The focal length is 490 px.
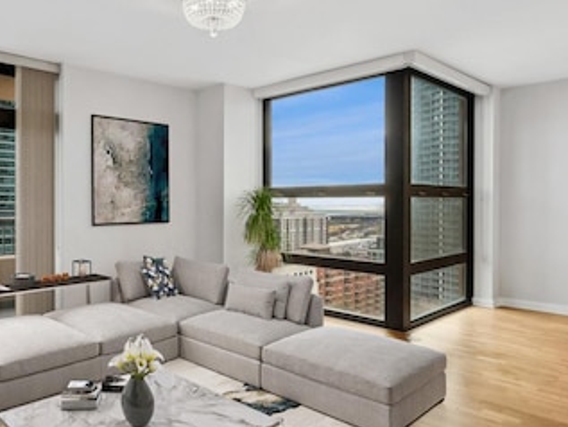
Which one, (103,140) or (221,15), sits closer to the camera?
(221,15)

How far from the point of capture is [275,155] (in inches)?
241

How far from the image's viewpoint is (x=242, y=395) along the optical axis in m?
3.38

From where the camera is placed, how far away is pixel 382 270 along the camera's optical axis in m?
5.27

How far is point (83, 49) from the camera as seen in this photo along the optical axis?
13.7 ft

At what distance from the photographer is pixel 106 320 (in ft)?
12.4

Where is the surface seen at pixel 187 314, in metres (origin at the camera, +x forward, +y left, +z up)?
(4.21, 0.87, -0.89)

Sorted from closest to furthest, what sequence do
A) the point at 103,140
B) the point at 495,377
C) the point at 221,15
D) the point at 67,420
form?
the point at 67,420 < the point at 221,15 < the point at 495,377 < the point at 103,140

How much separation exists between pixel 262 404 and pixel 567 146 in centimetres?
488

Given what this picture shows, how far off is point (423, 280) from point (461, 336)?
2.34 ft

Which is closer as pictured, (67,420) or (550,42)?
(67,420)

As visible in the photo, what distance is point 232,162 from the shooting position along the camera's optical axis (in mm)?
5697

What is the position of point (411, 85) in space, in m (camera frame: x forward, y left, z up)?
(5.11, -1.22, 1.28)

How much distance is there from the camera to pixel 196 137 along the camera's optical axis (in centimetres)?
593

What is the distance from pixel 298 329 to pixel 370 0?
245 centimetres

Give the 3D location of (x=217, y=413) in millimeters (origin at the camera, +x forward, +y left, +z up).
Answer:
(2387, 343, -983)

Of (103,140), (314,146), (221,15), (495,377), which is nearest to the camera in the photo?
(221,15)

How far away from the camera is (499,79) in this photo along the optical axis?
6014mm

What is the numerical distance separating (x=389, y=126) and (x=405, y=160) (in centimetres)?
39

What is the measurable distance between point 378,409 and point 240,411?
36.0 inches

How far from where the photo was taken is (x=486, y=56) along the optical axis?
16.5 ft

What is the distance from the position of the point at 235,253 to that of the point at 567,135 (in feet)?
13.3

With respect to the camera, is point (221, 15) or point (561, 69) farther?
point (561, 69)
